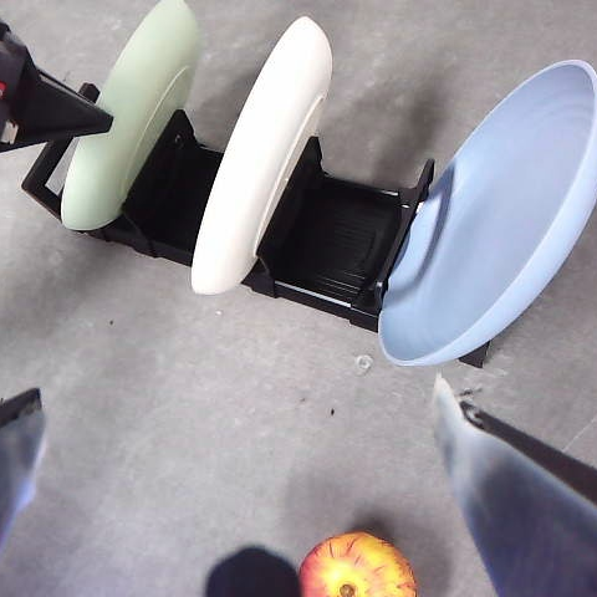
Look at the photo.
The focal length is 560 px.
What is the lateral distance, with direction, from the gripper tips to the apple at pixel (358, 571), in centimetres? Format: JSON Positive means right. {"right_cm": 1.3}
